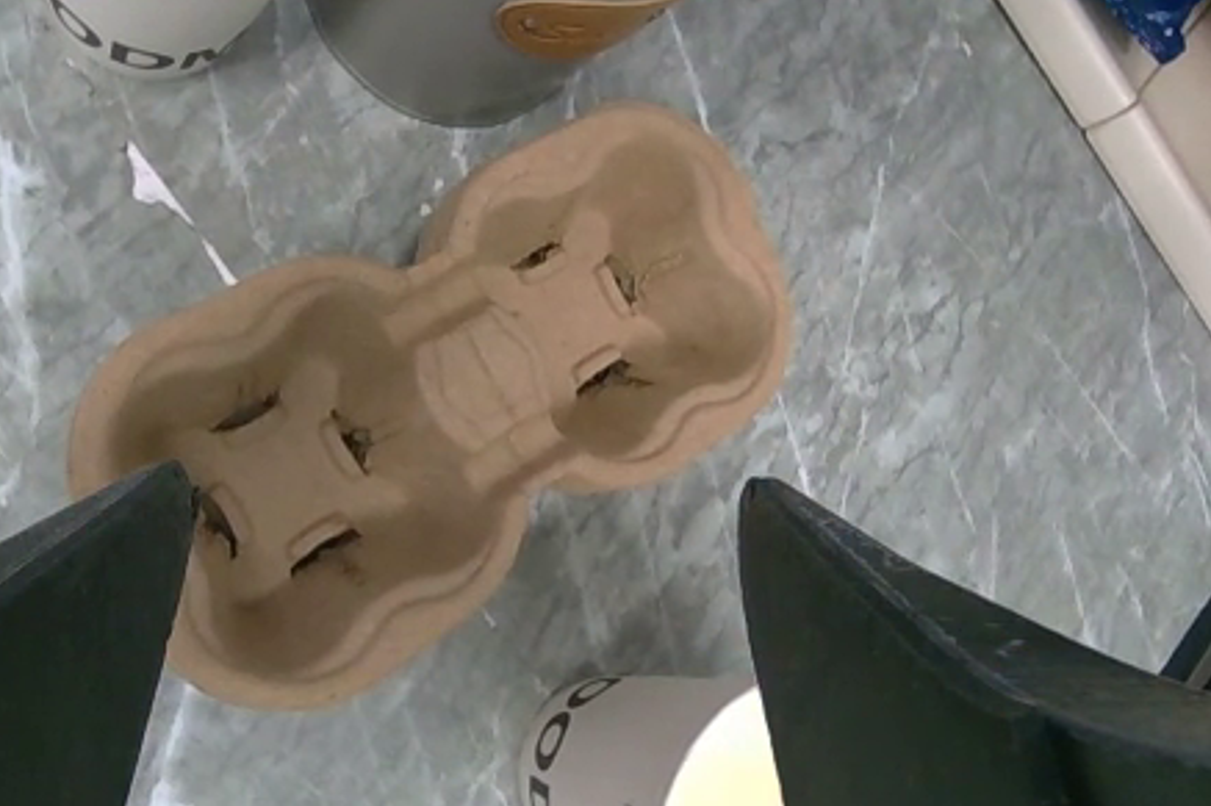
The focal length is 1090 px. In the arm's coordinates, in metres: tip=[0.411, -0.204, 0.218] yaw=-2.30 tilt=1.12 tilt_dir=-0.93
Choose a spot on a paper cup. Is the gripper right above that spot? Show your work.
Paper cup: at (647, 771)
Going straight down, the gripper lands at: (245, 540)
Offset right in the image ~ 0.094 m
Offset up in the image ~ -0.058 m
Image right, in the arm's axes = (cos(yaw), sin(yaw)) = (cos(-2.30), sin(-2.30)) = (-0.666, -0.746)
Image up, in the arm's axes = (-sin(yaw), cos(yaw)) = (0.746, -0.666)
Move = offset right * image right + offset up * image up = 0.094 * (-0.666, -0.746) + (-0.058) * (0.746, -0.666) = (-0.106, -0.031) m
Goal = tip + move = (0.411, -0.204) + (-0.106, -0.031) = (0.305, -0.235) m
Length of the move = sqrt((-0.106)**2 + (-0.031)**2) = 0.110 m
Lined up (within 0.02 m)? 0.110 >= 0.02, so no
